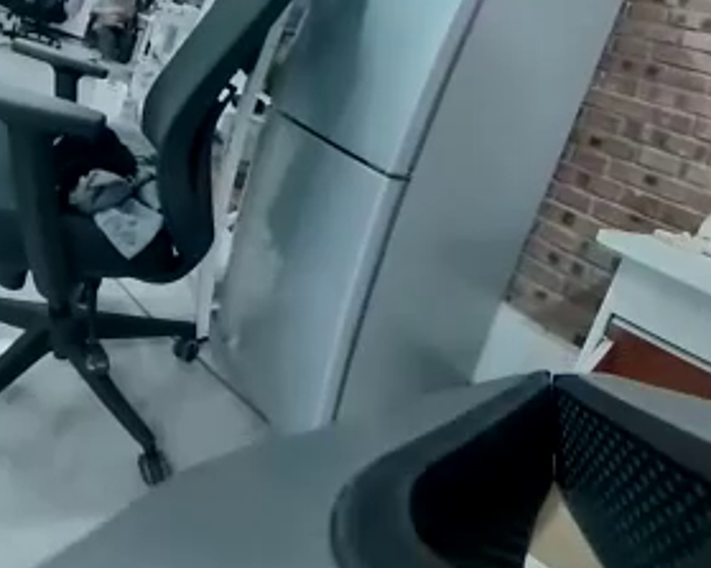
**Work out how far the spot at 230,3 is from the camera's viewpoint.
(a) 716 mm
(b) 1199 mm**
(a)

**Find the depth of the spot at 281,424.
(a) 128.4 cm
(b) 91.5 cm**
(b)

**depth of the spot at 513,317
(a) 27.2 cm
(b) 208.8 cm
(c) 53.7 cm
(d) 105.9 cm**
(d)

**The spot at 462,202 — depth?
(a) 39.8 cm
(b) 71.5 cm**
(b)

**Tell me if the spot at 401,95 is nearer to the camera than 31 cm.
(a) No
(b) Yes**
(a)

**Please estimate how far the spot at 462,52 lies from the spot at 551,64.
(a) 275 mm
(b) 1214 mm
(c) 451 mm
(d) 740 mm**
(a)

